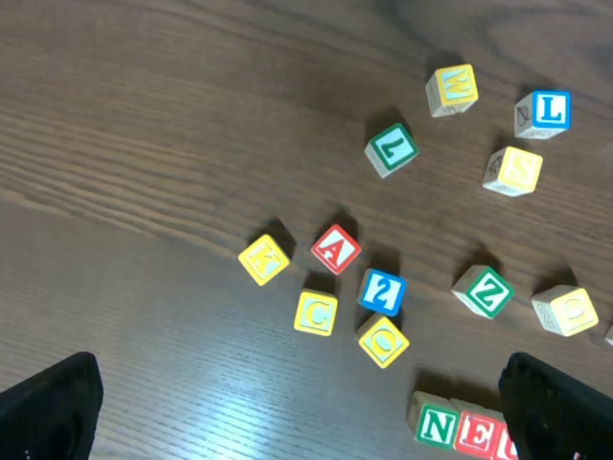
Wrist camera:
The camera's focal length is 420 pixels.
Question: What's the distance from my viewpoint to pixel [520, 265]?
Answer: 14.0in

Question: Give me the range from the camera to pixel [304, 159].
Answer: 14.2in

Question: How far does pixel [261, 212] lie from the point of view of this shot?
Answer: 14.1in

Question: the camera and pixel [581, 113] less than 6in apart? (Y/N)
Answer: N

Question: Could you tell me how far apart pixel [229, 253] and pixel [520, 265] really are?
Answer: 9.8in

Question: what depth is pixel [229, 253] at
Answer: 14.0in

Question: Judge whether pixel [314, 387] lies more than 6in away from the camera. (Y/N)
Answer: Y

Question: what is distance between pixel [581, 113] and pixel [506, 65]
Answer: 3.0in

